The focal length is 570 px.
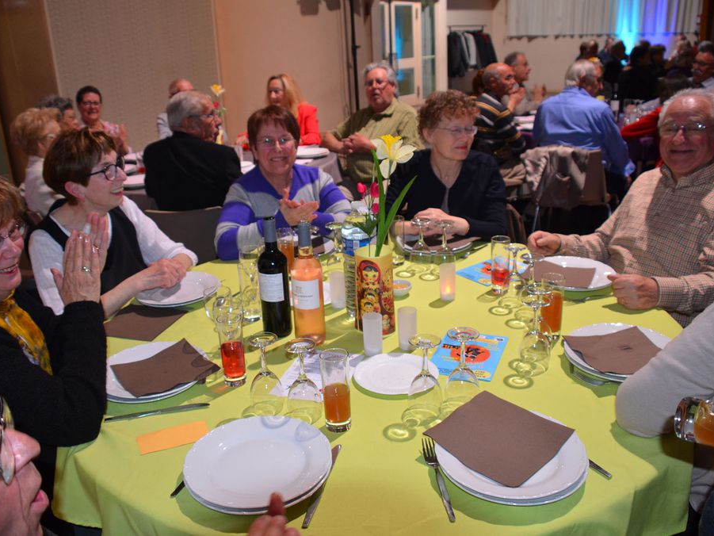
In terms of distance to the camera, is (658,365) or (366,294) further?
(366,294)

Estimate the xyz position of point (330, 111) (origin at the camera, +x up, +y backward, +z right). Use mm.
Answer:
(2328, -8441, -402)

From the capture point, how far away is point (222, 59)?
7656 mm

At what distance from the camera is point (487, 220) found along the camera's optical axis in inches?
119

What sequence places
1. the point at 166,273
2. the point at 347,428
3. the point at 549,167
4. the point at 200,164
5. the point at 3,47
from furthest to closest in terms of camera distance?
the point at 3,47 → the point at 549,167 → the point at 200,164 → the point at 166,273 → the point at 347,428

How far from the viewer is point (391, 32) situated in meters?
8.65

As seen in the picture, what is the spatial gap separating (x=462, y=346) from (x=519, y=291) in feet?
2.37

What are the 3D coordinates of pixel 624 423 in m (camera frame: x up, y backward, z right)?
(-0.36, -1.33, 0.62)

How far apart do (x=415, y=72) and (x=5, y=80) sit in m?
5.98

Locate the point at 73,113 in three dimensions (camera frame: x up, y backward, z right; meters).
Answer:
(1.47, -5.36, -2.70)

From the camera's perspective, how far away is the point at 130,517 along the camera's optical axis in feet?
3.95

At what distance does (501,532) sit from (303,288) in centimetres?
89

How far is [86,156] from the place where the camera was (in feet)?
7.62

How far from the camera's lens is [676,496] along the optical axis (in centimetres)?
128

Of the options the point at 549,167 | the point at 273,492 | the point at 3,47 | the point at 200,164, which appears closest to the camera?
the point at 273,492

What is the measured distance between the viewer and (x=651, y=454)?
50.1 inches

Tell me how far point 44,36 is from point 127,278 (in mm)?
5231

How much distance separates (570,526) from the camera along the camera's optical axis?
3.60 feet

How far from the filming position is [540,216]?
4.98m

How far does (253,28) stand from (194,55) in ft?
2.98

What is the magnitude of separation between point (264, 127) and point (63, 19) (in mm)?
4714

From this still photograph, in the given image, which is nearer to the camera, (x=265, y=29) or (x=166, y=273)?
(x=166, y=273)
